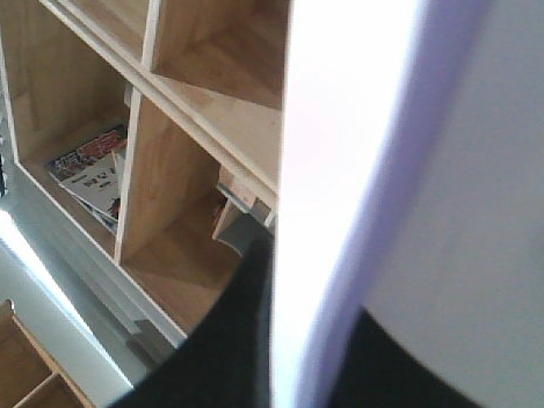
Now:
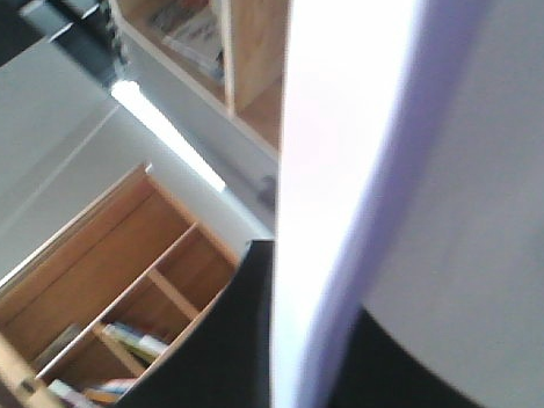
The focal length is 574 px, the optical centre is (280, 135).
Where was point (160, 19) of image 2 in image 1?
[58, 165]
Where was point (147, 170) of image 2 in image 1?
[13, 309]
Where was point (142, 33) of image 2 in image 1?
[35, 177]
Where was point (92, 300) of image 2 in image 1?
out of view
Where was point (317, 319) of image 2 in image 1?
on the gripper
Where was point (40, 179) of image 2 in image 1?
out of view
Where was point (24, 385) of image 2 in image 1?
out of view
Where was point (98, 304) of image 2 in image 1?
out of view
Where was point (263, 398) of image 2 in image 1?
on the gripper
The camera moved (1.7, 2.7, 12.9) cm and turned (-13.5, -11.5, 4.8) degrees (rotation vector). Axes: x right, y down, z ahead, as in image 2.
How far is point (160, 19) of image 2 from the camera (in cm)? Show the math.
In image 1: (58, 165)
Lens distortion: small
Corrected for the turn = (58, 165) rotated by (13.5, 11.5, -4.8) degrees = (179, 43)
Shift in y = 43 − 19 = 24 px
Pixels from centre = 43 − 135 = -92 px
Depth = (focal length × move down − pixels from centre × move ahead) / shift = (574 × 2.7 − (-92) × 12.9) / 24 = (1549.8 − (-1186.8)) / 24 = 2736.6 / 24 = 114.0 cm
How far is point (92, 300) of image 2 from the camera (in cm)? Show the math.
In image 1: out of view, so can't triangulate
Depth ≈ 180.2 cm
